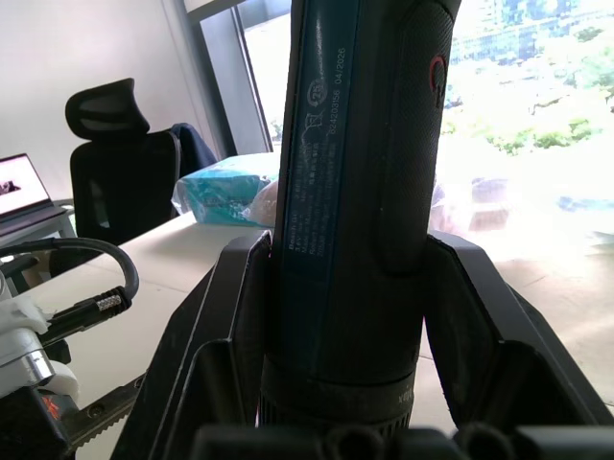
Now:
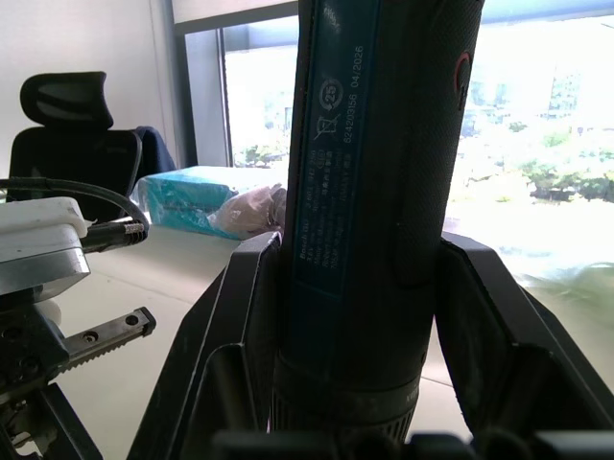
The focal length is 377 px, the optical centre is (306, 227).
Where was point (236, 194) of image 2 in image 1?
[267, 183]
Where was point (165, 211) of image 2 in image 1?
[205, 209]
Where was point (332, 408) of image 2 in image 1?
moved
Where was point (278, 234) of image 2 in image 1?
on the gripper
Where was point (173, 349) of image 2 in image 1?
on the gripper
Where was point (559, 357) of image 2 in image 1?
on the gripper
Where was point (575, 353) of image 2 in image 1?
on the gripper
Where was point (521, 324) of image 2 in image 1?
on the gripper
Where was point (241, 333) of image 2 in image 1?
on the gripper
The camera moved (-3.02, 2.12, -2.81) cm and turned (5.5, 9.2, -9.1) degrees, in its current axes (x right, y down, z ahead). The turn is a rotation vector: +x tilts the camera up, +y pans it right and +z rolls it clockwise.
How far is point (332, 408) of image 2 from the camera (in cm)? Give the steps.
Match in image 1: it moved, so can't triangulate
Depth ≈ 8.6 cm
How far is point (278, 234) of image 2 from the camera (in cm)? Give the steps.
Match in image 1: it moves with the camera, so can't triangulate
Depth ≈ 9.6 cm
